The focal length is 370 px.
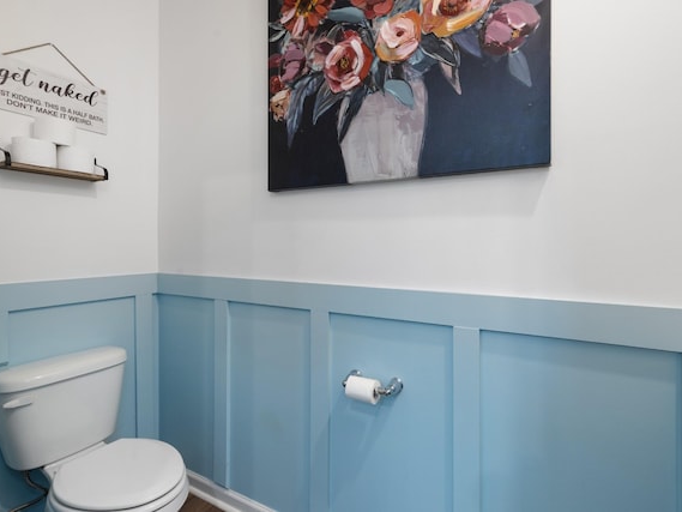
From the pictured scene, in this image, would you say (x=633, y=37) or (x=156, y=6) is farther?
(x=156, y=6)

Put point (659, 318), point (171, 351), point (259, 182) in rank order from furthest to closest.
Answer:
point (171, 351) → point (259, 182) → point (659, 318)

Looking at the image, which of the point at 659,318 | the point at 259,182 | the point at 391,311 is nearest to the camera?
the point at 659,318

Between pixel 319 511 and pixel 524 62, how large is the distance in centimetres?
150

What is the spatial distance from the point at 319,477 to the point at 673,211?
127 centimetres

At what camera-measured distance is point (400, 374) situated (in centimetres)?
112

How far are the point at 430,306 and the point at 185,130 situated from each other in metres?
1.28

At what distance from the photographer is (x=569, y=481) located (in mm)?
891

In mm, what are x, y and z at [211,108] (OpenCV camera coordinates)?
(-526, -602, 1517)

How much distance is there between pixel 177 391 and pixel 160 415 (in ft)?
0.62

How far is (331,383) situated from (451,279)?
54cm

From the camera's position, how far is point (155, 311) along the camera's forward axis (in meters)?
1.71

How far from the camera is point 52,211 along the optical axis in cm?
139

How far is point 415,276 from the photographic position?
3.56 ft

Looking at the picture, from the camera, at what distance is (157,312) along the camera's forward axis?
5.62 ft

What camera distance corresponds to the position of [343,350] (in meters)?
1.22

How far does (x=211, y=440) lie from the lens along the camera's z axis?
154 centimetres

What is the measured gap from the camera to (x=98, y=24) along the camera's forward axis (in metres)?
1.51

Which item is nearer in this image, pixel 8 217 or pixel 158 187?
pixel 8 217

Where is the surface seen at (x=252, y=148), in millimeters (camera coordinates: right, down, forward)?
(-336, -411, 1408)

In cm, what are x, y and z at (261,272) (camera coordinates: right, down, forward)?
(-30, 6, 139)

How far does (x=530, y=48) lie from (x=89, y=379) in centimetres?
171

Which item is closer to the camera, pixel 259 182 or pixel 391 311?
pixel 391 311
